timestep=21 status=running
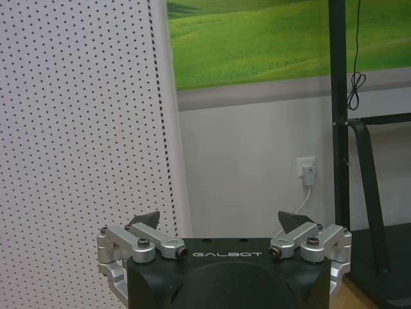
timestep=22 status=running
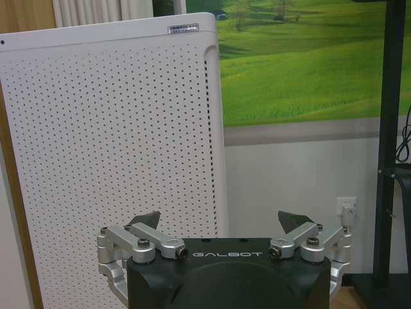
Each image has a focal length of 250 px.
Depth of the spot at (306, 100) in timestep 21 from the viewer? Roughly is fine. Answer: approximately 108 cm
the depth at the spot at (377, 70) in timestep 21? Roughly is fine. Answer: approximately 107 cm
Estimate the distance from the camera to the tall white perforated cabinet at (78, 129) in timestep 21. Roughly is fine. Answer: approximately 54 cm
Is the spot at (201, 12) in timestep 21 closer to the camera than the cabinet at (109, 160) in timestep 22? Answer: no
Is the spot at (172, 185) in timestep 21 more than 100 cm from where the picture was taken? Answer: no
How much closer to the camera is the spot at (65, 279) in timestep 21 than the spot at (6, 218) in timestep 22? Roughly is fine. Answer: 13 cm
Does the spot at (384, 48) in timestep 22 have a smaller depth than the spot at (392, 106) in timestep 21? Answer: yes
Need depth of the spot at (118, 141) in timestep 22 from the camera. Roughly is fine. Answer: approximately 62 cm
